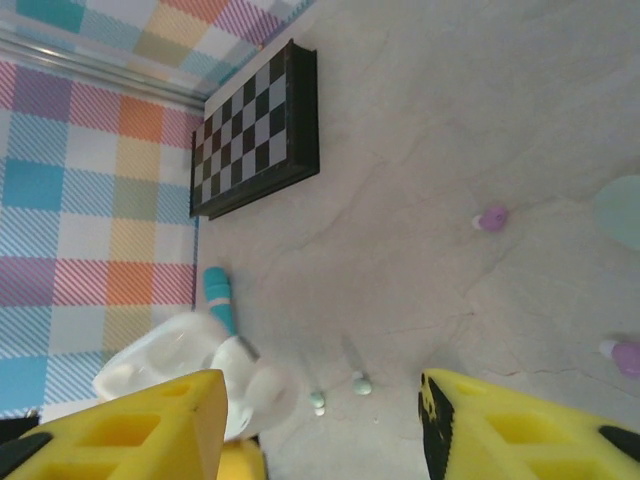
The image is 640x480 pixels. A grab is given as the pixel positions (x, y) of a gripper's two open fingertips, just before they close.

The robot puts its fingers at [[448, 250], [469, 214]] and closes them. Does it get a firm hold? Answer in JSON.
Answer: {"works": false, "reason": "misses"}

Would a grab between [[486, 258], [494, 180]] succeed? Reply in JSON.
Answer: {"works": true}

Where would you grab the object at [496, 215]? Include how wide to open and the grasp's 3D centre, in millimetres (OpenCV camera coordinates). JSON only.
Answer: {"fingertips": [[480, 238], [506, 199]], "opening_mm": 37, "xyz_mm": [145, -18, 319]}

